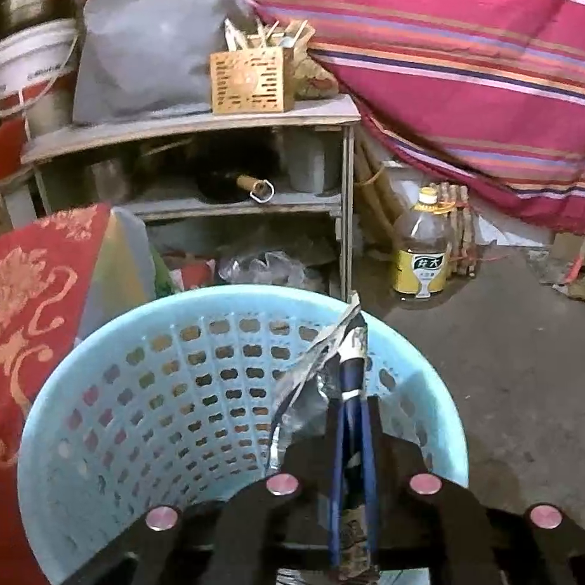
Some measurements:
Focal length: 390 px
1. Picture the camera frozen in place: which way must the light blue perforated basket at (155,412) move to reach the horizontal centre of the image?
right
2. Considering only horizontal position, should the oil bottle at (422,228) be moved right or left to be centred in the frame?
left
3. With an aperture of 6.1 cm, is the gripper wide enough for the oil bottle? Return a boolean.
false
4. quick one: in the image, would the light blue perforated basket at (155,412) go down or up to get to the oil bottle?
up
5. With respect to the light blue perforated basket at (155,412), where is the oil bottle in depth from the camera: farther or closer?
farther
